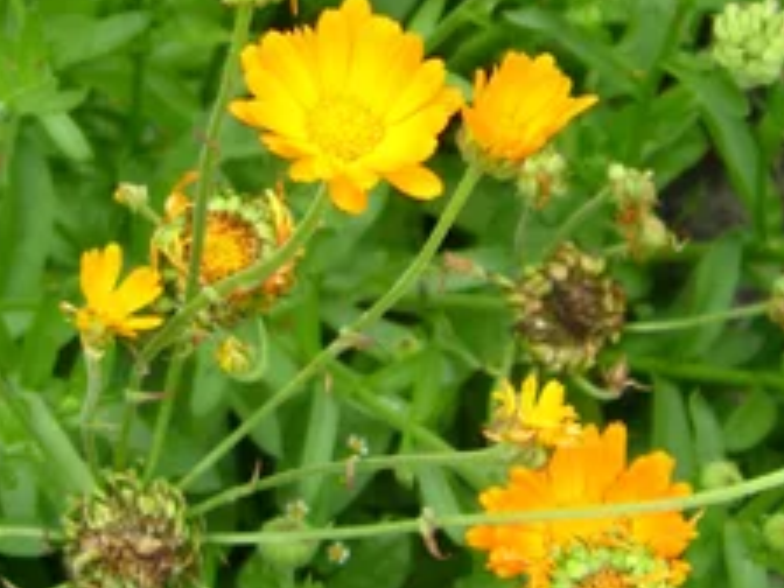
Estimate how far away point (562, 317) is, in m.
0.50
